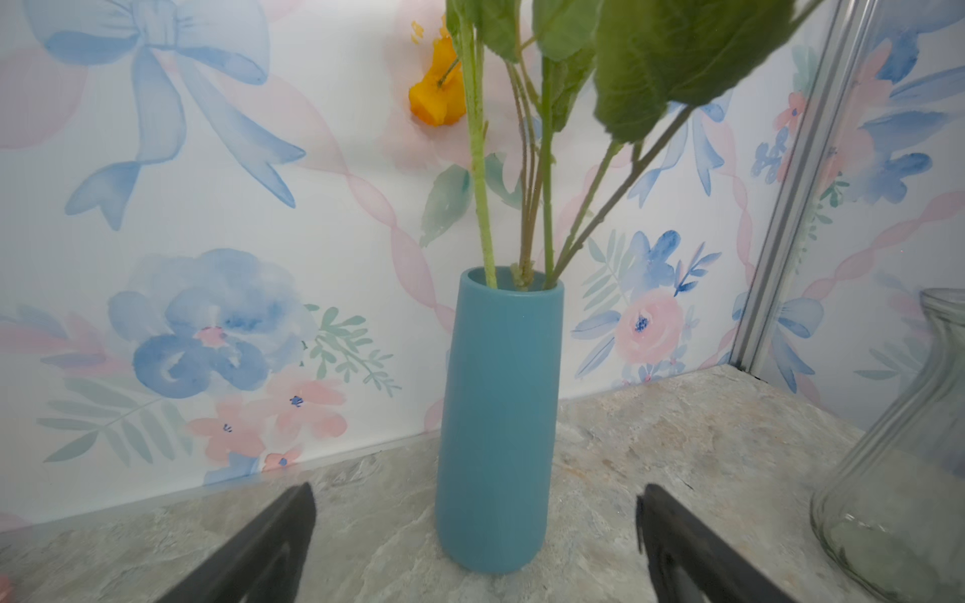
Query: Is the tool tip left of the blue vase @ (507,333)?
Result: yes
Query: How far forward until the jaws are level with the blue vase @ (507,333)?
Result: Approx. 11.9 cm.
